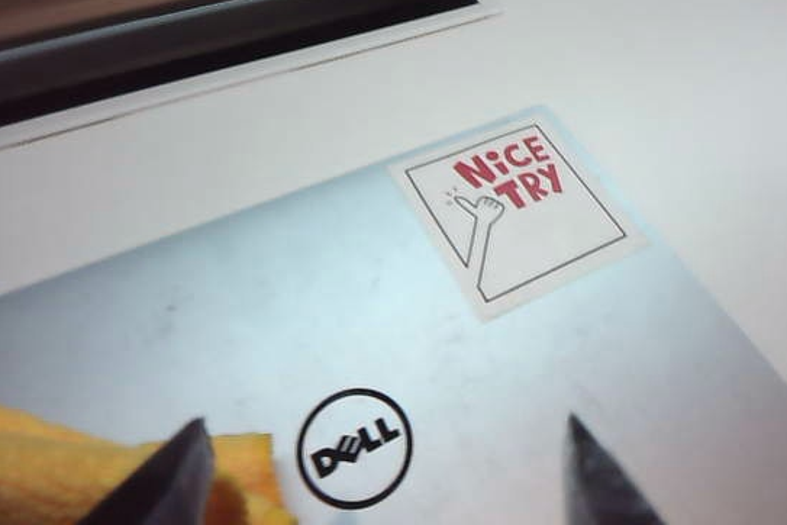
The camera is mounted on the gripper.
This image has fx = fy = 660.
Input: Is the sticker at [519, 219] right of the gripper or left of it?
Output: Looks like right.
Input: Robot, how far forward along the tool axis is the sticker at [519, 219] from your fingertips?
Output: Roughly 18.6 cm ahead of the tips.
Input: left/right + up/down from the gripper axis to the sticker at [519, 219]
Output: The gripper should go 3.9 cm right and 8.1 cm down.
